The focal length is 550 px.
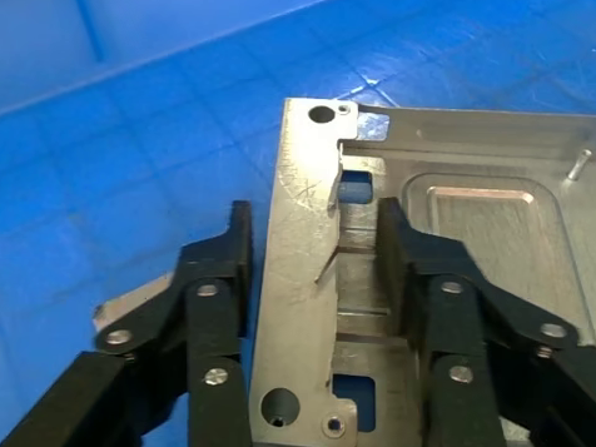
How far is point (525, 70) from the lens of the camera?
314 mm

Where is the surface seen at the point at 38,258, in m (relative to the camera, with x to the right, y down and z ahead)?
(-0.114, 0.015, 0.235)

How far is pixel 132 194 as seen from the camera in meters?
0.257

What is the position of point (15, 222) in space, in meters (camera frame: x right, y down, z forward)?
(-0.132, -0.001, 0.249)

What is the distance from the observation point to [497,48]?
327 mm

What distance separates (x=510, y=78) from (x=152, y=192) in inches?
8.18

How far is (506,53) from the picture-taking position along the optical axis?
32.5cm

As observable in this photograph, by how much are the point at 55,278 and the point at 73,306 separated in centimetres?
1.8

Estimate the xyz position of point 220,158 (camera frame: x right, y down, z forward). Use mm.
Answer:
(-39, -33, 271)

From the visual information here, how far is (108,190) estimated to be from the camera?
0.852ft

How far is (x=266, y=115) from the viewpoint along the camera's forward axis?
0.292 metres

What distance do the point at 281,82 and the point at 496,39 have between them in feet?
0.449

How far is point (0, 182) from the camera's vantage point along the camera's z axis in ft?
0.875

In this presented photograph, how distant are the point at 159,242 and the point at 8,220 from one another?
77 mm

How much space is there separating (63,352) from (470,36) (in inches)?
11.29

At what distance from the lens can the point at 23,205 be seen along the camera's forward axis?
0.837 ft

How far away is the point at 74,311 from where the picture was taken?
217 mm

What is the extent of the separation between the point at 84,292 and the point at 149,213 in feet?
0.155
